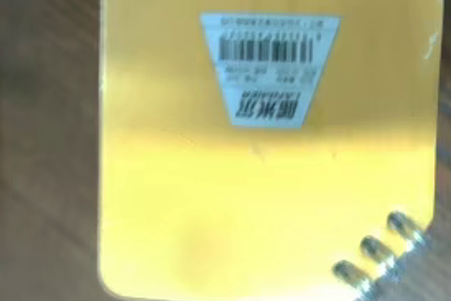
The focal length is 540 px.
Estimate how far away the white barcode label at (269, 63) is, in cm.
12.1
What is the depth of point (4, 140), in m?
0.138
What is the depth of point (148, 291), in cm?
12.6
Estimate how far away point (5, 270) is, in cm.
14.0
